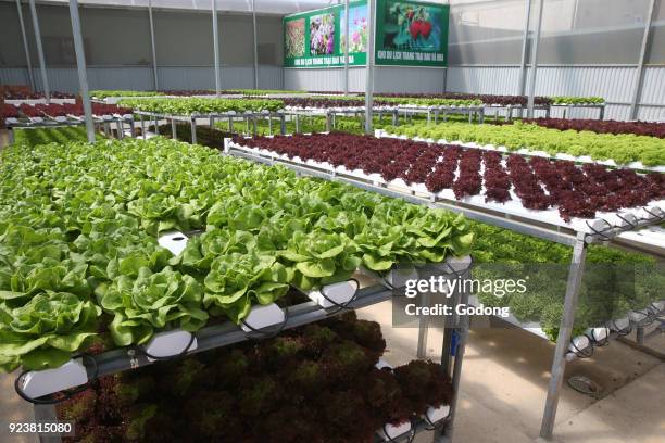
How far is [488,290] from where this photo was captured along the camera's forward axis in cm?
392

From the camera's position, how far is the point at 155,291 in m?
1.75

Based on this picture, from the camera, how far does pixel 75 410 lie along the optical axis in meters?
2.29

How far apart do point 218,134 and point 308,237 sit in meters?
11.6

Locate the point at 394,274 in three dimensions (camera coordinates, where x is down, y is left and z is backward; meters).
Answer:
(0.25, -0.29, -2.21)

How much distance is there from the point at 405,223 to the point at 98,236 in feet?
5.31

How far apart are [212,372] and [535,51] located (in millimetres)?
11528

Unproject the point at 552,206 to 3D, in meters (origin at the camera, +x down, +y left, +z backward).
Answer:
(-0.11, -1.60, -3.42)

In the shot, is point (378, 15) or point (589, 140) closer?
point (589, 140)

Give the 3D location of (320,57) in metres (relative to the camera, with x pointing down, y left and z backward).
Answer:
(-9.43, 0.72, -26.94)

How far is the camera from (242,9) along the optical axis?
2748 centimetres

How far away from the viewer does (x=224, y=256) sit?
6.73ft

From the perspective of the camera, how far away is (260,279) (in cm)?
193

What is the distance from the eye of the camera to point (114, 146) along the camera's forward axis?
578 cm

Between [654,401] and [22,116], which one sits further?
[22,116]

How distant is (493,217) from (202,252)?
215cm

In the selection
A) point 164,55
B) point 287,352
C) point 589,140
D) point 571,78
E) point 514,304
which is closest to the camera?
point 287,352

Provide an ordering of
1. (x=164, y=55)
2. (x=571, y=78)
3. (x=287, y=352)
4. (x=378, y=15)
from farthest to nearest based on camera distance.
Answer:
(x=164, y=55) > (x=378, y=15) > (x=571, y=78) > (x=287, y=352)

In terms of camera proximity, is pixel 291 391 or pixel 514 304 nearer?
pixel 291 391

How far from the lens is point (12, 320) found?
1588 mm

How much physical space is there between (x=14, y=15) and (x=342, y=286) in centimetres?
2846

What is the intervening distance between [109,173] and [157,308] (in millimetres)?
2882

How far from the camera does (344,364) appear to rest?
8.34 ft
